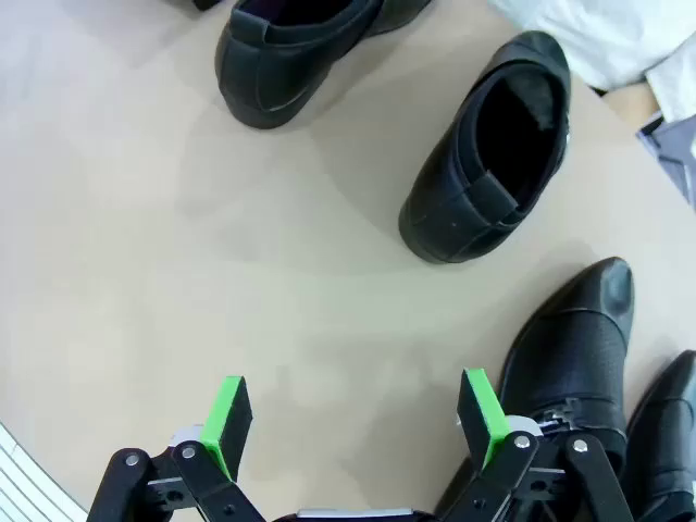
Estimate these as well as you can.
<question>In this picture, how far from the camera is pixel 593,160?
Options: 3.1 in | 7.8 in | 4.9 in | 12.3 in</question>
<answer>12.3 in</answer>
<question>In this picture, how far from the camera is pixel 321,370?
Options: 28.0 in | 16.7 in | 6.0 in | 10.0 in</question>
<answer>10.0 in</answer>
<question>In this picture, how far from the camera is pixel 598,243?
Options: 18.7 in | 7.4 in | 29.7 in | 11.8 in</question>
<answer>11.8 in</answer>
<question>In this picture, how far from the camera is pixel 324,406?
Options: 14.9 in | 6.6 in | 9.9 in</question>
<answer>9.9 in</answer>
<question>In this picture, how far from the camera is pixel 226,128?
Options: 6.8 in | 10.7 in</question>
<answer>10.7 in</answer>
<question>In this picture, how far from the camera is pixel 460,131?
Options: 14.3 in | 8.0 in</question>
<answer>8.0 in</answer>
